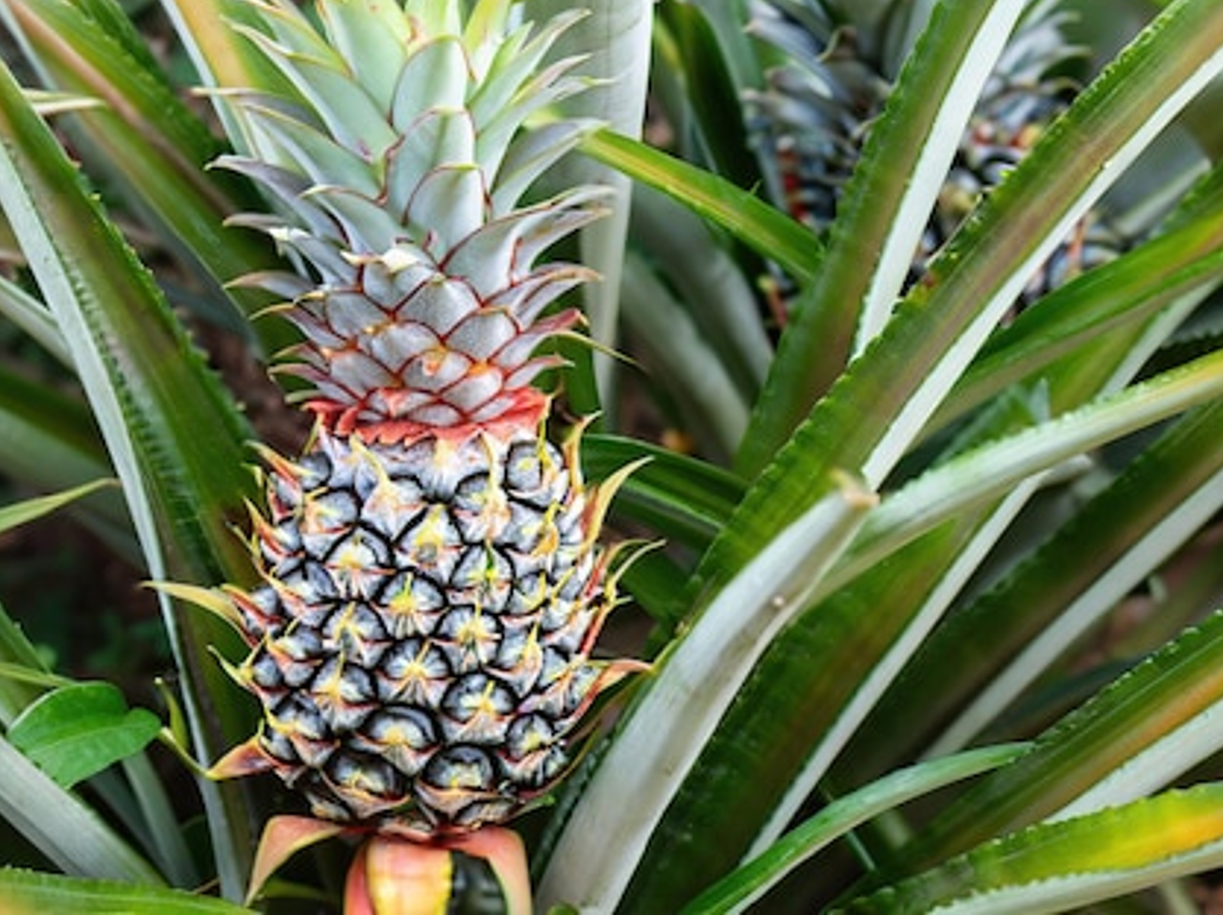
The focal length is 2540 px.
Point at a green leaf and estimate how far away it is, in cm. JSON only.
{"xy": [714, 200], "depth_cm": 96.6}
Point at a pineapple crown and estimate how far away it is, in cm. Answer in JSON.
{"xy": [412, 197], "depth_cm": 84.2}
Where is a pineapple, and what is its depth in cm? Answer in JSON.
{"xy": [417, 417], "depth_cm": 85.9}
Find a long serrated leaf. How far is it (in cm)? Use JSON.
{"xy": [1215, 382], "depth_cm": 77.7}
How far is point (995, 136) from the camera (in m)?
1.161
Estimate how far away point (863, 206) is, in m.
0.947
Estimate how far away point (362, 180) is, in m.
0.859
